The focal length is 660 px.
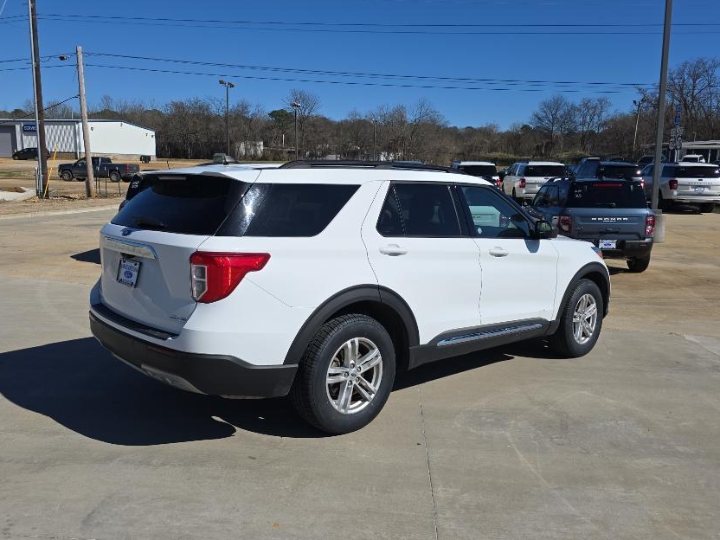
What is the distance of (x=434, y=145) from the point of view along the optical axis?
252 ft

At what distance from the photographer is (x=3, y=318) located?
7.30 m

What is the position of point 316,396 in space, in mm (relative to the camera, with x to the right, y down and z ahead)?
(-274, 792, 4112)

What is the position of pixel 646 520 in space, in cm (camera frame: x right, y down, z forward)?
(149, 130, 347)

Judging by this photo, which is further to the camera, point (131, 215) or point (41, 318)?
point (41, 318)

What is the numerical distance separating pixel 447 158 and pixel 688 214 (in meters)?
52.6

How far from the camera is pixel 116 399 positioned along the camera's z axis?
4.95 m

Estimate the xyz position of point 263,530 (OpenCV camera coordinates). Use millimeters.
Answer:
(-481, 1295, 3273)

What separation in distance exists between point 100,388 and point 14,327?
7.95ft

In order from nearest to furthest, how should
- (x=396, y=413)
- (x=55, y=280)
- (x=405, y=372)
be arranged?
(x=396, y=413) → (x=405, y=372) → (x=55, y=280)

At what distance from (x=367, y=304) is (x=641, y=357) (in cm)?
340

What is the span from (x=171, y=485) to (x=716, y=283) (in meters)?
9.95

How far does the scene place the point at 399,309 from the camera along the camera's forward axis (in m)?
4.48

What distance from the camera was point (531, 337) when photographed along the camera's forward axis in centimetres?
586

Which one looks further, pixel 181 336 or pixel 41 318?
pixel 41 318

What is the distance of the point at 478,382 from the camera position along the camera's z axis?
559cm

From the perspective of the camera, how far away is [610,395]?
17.5ft

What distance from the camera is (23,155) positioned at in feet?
244

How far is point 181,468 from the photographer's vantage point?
12.8ft

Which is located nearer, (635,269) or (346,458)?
(346,458)

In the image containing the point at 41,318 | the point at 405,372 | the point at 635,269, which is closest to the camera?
the point at 405,372

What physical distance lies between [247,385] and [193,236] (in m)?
0.93

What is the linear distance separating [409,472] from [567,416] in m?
1.53
